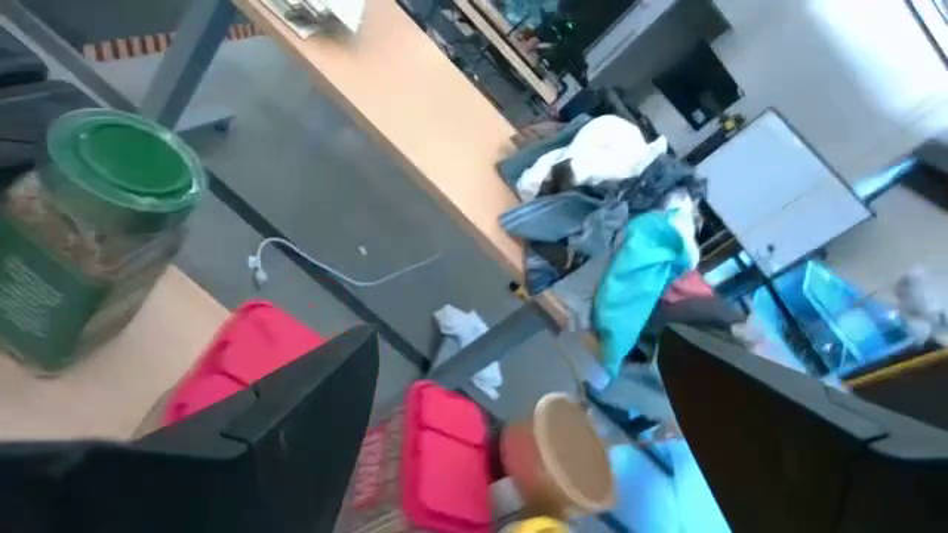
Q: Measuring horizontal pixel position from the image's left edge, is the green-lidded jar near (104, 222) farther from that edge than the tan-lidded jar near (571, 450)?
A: no
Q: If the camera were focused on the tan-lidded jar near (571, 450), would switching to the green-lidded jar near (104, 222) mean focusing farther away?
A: no
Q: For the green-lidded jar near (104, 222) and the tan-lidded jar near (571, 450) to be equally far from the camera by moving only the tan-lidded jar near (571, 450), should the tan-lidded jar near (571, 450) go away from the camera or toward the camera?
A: toward the camera
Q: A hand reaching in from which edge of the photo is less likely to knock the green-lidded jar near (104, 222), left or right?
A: right
